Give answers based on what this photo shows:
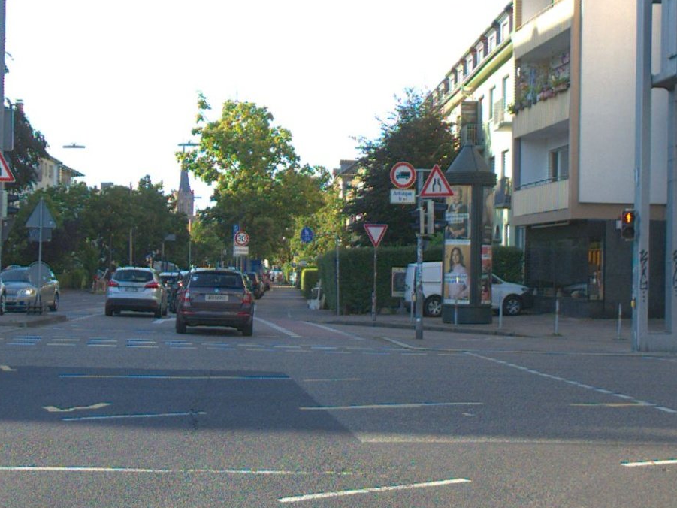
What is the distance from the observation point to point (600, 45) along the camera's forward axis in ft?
129

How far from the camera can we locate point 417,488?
7.87 meters

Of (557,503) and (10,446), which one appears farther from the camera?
(10,446)

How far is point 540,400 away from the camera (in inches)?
520

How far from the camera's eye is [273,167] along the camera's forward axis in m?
65.8

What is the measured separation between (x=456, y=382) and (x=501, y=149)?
124 feet

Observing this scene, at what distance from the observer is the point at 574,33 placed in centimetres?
3915

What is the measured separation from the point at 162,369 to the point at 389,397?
4.40 metres

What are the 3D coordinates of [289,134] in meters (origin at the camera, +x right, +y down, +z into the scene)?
(-2.58, -5.98, 63.87)

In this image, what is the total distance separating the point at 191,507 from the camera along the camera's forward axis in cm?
715

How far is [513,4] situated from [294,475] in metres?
39.7

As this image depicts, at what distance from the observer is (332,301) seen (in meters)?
48.3

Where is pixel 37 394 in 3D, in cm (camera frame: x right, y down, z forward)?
(-319, 142, 1269)

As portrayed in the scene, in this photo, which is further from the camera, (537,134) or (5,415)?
(537,134)

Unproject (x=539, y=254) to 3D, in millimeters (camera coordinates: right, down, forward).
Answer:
(7531, 14, 46184)

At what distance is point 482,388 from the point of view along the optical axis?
1458cm

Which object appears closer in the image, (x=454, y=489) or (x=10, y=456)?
(x=454, y=489)

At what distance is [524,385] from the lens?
15.2 meters

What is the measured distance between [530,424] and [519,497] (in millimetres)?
3450

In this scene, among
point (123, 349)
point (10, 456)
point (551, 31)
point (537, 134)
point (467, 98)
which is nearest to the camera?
point (10, 456)

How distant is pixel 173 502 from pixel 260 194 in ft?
182

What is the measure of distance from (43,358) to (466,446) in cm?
978

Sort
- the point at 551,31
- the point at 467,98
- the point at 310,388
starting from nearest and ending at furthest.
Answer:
the point at 310,388, the point at 551,31, the point at 467,98
